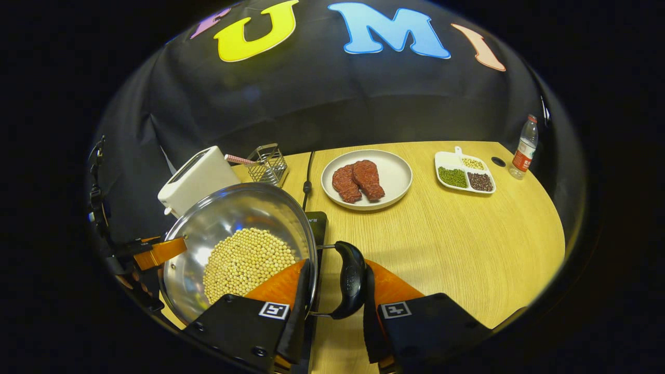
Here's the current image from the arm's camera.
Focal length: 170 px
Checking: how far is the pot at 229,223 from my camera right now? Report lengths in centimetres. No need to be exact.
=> 23
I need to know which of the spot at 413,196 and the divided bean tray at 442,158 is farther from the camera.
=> divided bean tray at 442,158
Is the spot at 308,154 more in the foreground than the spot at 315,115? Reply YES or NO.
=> NO
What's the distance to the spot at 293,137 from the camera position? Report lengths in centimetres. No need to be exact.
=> 56
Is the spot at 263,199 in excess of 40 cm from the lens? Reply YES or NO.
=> NO
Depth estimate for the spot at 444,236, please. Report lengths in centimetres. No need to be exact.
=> 24
